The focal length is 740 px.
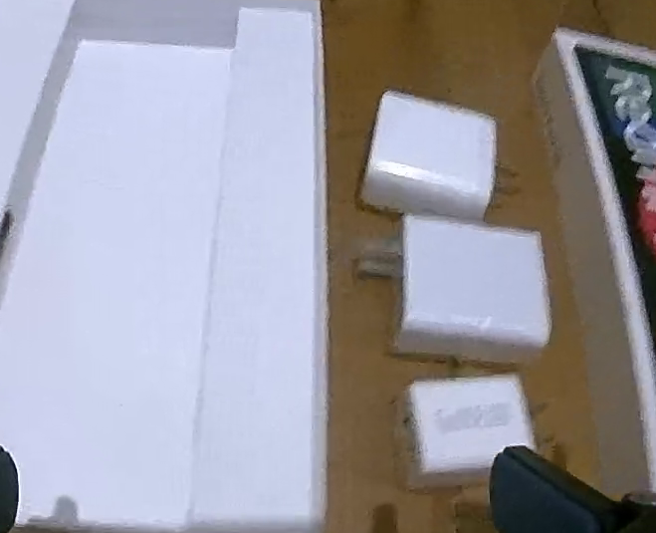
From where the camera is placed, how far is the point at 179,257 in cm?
29.5

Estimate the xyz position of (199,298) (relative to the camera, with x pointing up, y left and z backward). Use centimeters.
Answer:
(-1.2, 5.0, -28.6)

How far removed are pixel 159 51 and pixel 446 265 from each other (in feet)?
0.617

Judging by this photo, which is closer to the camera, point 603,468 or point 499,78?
point 603,468

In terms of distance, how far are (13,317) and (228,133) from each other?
0.373 ft

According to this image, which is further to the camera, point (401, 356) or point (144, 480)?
point (401, 356)

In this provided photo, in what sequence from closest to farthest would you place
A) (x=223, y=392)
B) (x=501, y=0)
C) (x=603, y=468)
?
1. (x=223, y=392)
2. (x=603, y=468)
3. (x=501, y=0)

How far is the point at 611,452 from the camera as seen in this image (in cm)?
26.6

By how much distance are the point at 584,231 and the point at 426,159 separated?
7.8cm

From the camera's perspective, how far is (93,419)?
246mm

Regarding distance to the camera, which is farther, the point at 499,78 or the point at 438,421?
the point at 499,78

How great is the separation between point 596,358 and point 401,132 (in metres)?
0.128

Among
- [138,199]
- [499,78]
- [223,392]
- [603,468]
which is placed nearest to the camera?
[223,392]

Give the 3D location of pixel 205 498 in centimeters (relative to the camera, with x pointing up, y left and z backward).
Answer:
(-6.9, 3.6, -21.2)

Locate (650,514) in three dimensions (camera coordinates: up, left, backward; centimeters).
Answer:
(-3.5, -4.8, -9.6)

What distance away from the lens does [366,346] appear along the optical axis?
0.288 meters

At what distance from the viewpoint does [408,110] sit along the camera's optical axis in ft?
1.087

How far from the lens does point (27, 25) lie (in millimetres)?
323

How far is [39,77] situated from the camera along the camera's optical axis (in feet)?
0.998

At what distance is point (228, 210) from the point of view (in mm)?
275

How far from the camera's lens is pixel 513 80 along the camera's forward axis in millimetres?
412

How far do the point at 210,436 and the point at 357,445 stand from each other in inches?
2.46

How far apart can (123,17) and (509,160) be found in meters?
0.207
